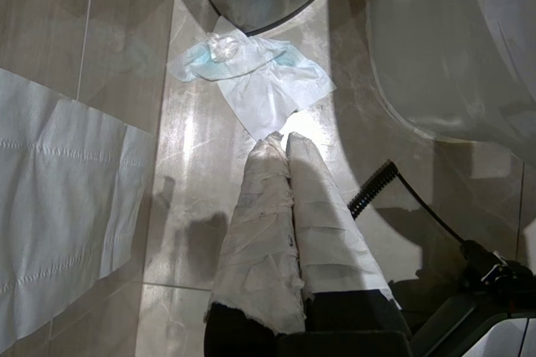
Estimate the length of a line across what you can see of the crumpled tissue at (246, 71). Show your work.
Physical size ~ 19.8 cm
Edge pixels: (205, 39), (297, 110)
Size in the image = sqrt((297 - 205)**2 + (110 - 39)**2) = 116 px
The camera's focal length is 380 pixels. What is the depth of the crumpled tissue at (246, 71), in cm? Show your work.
Depth = focal length * physical size / size in the image = 380 * 19.8 / 116 = 64.9 cm
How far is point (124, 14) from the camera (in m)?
0.45
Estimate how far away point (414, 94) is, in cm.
59.0
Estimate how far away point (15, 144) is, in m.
0.14
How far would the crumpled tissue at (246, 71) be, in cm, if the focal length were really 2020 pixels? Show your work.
Depth = focal length * physical size / size in the image = 2020 * 19.8 / 116 = 344.8 cm
